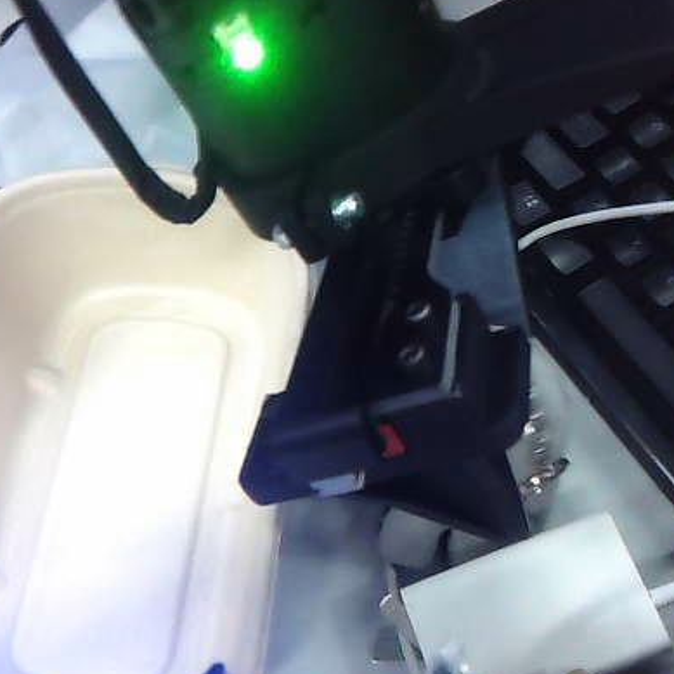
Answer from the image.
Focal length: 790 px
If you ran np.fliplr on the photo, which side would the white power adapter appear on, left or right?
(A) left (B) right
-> (A) left
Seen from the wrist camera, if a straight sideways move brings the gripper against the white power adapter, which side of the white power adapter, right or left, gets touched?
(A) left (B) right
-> (A) left
